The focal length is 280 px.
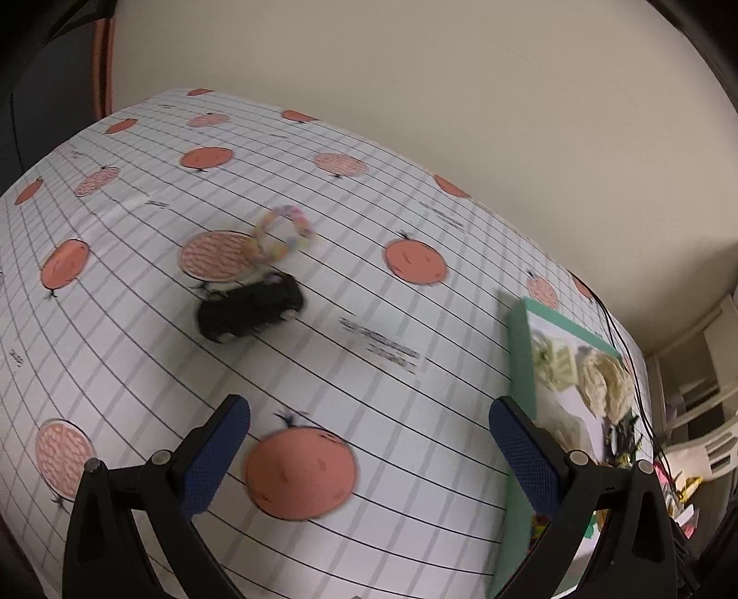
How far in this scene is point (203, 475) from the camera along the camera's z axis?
0.208 feet

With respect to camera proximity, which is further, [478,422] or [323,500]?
[478,422]

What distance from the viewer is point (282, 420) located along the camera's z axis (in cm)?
16.4

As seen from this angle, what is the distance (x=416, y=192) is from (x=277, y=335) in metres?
0.273

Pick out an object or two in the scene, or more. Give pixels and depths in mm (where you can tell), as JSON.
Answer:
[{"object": "pastel bead ring", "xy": [282, 233]}, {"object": "black toy car", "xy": [252, 307], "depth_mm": 171}]

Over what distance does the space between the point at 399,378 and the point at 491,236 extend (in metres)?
0.264

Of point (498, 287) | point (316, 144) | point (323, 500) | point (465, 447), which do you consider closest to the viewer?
point (323, 500)

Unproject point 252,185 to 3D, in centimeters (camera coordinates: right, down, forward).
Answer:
(-12.5, -14.3, 26.7)

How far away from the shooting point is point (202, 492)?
0.199ft

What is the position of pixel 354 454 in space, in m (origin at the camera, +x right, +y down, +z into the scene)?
(-0.008, 0.088, 0.167)

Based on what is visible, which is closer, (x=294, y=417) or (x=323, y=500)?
(x=323, y=500)

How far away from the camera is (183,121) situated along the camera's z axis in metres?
0.312

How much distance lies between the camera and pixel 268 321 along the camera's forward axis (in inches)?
6.81

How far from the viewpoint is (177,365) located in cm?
15.8

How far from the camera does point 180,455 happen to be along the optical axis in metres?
0.062

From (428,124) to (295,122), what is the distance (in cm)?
21.7

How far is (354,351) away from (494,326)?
0.151 m

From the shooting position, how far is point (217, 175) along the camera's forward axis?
26.2cm
